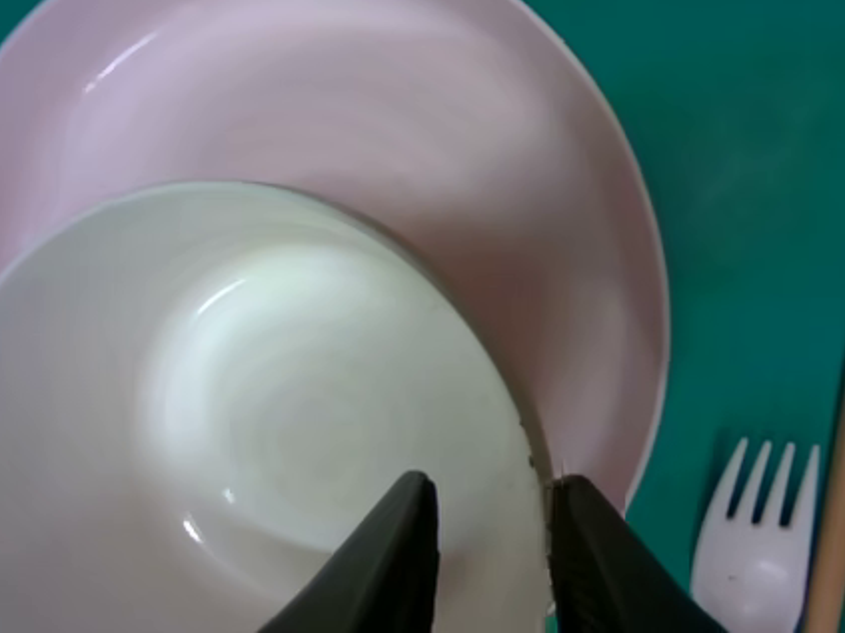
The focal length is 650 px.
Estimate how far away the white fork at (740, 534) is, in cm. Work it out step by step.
Real size ≈ 2.4 cm
Edge pixels: (701, 530), (810, 543)
Size in the image = sqrt((810 - 701)^2 + (543 - 530)^2) = 110 px
Distance from the camera = focal length * real size / size in the image = 650 * 2.4 / 110 = 14.2 cm
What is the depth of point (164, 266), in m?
0.15
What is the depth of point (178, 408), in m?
0.16
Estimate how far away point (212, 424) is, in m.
0.16
